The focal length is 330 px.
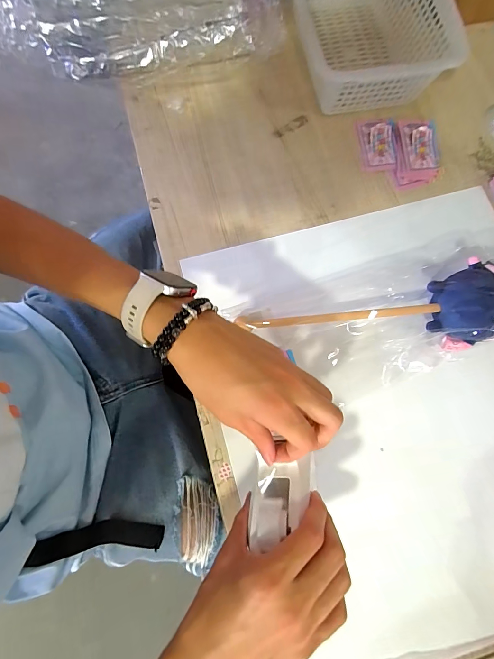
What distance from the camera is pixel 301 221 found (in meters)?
0.448

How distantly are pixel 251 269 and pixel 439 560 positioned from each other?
1.296 ft

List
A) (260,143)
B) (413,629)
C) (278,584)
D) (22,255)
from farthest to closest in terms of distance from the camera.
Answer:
(260,143) > (413,629) > (22,255) > (278,584)

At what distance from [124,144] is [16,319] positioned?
1126mm

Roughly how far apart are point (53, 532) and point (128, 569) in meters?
0.886

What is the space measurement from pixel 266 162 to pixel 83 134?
1138 millimetres

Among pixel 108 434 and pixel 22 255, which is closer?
pixel 22 255

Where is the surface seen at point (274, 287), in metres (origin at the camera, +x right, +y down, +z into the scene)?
(0.036, -0.054, 0.426)

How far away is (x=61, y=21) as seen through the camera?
39.8 cm

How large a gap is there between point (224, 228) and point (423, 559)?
17.87 inches

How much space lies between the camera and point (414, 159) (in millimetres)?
468

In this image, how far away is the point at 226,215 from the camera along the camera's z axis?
446 millimetres

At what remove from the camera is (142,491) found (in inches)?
16.80

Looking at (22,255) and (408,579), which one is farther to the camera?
(408,579)

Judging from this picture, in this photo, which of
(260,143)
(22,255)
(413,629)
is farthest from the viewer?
(260,143)

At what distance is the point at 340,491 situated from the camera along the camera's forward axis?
1.227ft

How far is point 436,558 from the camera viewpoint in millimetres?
363

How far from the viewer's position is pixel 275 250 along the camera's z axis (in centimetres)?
43.6

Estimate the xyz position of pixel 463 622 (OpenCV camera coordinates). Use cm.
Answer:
(23.1, 31.1, 35.2)

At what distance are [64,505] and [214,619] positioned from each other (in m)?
0.225

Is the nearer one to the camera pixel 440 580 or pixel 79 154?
pixel 440 580

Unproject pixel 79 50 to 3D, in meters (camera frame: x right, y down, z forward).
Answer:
(-0.224, -0.375, 0.445)

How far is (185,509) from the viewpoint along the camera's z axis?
43.0cm
